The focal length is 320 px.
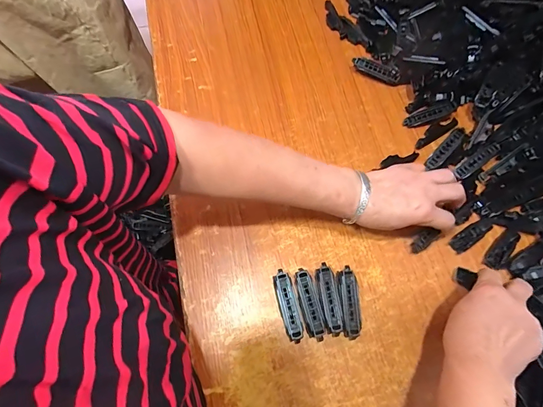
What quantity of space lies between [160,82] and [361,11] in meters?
0.365

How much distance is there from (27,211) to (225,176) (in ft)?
0.515

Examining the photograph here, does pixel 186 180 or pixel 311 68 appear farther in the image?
pixel 311 68

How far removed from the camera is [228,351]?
1.218ft

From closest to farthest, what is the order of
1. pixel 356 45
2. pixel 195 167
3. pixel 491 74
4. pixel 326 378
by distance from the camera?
1. pixel 195 167
2. pixel 326 378
3. pixel 491 74
4. pixel 356 45

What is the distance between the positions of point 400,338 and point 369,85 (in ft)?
1.237

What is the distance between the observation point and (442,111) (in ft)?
1.566

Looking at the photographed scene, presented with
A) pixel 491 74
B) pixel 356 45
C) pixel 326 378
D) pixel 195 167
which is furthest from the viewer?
pixel 356 45

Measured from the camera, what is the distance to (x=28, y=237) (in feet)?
0.593

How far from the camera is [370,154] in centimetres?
47.7

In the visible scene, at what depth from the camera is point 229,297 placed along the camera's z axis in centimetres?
39.2

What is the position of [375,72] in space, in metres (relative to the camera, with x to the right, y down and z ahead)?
(0.165, -0.208, 0.505)

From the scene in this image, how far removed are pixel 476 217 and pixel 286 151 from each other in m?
0.295

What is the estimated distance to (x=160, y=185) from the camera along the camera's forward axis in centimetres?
28.3

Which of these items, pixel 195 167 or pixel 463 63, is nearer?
pixel 195 167

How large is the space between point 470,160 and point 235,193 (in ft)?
1.182

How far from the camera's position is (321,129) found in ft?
1.587

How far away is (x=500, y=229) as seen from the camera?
0.437 meters

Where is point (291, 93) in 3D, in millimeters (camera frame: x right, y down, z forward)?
(32, -172, 497)

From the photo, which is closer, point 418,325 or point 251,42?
point 418,325

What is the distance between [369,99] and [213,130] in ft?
1.037

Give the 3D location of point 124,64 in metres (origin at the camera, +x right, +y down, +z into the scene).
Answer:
(-0.327, -0.311, 0.709)

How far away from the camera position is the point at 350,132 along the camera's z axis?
48.6 cm
